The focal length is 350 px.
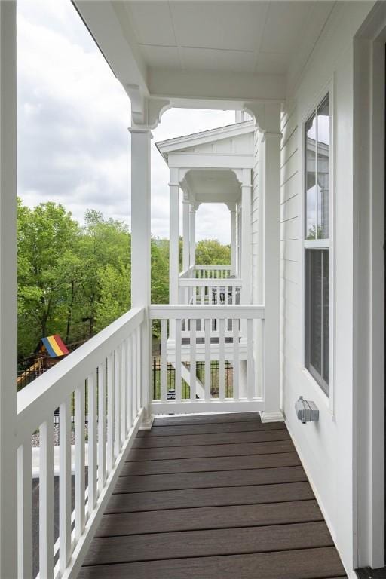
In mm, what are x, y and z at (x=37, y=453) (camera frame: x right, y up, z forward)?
(-871, -917, 1978)

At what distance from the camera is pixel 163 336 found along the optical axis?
307 centimetres

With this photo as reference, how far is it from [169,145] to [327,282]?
11.7 ft

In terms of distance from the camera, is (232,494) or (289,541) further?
(232,494)

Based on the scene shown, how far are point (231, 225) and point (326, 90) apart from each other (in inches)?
323

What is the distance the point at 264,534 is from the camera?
175cm

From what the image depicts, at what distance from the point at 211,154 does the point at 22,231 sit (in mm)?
3948

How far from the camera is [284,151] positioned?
116 inches

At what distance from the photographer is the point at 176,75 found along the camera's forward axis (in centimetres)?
280

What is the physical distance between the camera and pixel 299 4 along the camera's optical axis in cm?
204

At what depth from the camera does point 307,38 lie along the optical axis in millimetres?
2197

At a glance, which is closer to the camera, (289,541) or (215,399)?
(289,541)

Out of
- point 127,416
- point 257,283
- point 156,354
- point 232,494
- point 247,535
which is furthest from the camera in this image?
point 156,354

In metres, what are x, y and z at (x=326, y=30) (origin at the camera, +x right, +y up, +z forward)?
(0.71, 1.36, 1.86)

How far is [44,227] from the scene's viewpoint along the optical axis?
1.41 metres

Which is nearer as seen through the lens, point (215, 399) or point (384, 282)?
point (384, 282)

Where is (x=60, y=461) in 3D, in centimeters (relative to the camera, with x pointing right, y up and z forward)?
(-51, -66, 135)

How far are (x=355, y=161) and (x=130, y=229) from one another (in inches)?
73.6

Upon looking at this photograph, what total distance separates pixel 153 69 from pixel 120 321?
6.55 feet

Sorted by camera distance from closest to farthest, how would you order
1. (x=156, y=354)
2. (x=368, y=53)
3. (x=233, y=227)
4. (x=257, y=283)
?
(x=368, y=53) → (x=257, y=283) → (x=156, y=354) → (x=233, y=227)

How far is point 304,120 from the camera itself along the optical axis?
234 centimetres

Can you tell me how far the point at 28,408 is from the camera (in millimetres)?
1049

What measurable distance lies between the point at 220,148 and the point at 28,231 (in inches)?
158
